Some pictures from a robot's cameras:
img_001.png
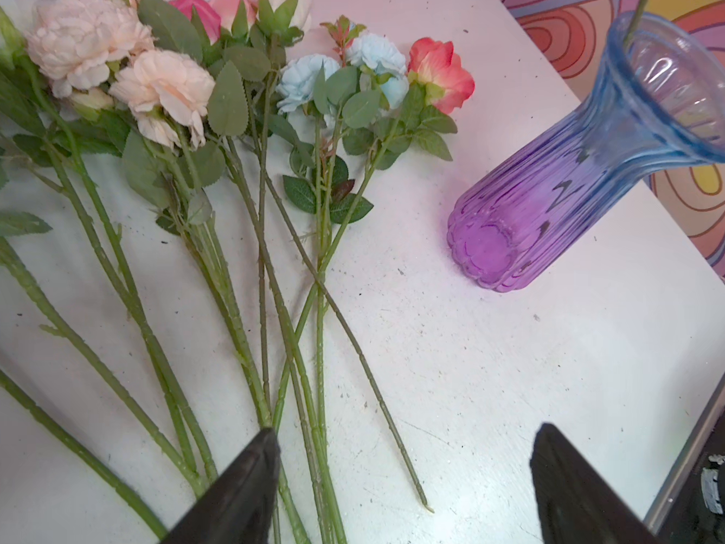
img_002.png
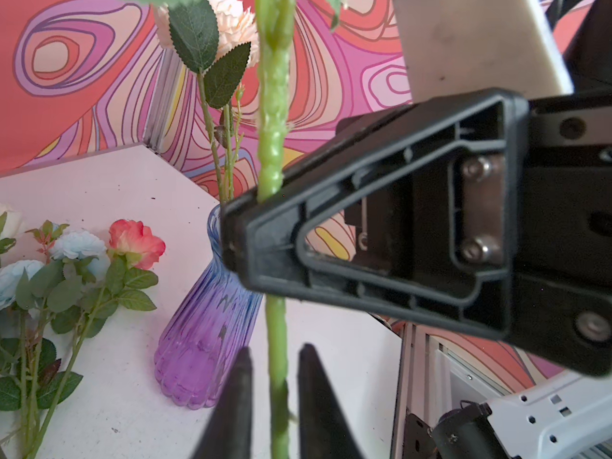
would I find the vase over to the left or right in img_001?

right

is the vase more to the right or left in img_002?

left

